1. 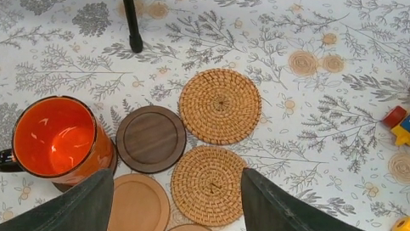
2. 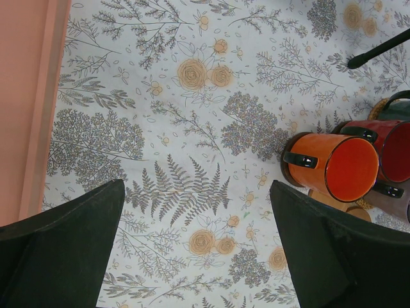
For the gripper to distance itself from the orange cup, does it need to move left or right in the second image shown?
left
